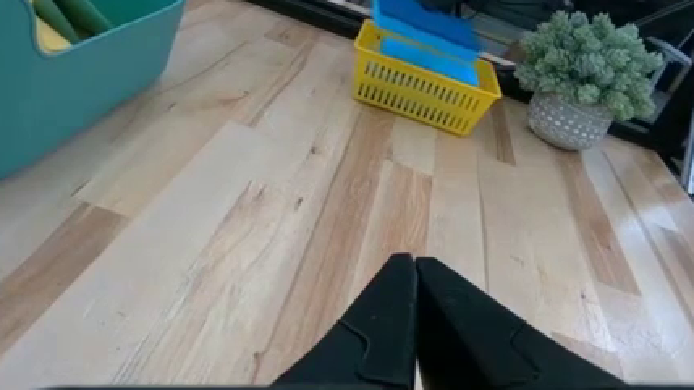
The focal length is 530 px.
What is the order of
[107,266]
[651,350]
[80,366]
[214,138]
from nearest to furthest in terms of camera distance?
[80,366], [107,266], [651,350], [214,138]

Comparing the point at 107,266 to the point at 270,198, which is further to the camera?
the point at 270,198

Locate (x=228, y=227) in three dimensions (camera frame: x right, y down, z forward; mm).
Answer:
(-75, 21, 339)

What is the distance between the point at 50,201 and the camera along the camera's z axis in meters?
0.312

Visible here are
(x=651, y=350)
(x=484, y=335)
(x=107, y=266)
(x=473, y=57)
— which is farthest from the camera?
(x=473, y=57)

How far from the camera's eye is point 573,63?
0.559 meters

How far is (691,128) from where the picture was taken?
2.259ft

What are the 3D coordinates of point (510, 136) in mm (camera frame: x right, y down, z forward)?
(194, -69, 613)

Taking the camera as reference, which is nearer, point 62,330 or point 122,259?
point 62,330

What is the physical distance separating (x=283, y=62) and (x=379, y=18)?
0.118m

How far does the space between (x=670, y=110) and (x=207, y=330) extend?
2.352ft

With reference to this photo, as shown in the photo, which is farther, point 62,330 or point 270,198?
point 270,198

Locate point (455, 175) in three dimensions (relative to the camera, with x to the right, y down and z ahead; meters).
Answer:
(0.102, -0.018, 0.490)

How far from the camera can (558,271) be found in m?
0.407

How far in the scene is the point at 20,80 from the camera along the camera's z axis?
268 millimetres

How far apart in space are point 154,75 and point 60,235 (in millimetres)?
199

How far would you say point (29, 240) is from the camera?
0.934ft

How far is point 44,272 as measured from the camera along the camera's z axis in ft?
0.891

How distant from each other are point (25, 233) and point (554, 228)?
397mm

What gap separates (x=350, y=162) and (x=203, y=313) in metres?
0.211

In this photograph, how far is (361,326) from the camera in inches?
2.87

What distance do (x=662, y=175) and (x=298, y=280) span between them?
56.6 cm

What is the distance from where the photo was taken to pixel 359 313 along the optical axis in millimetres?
76
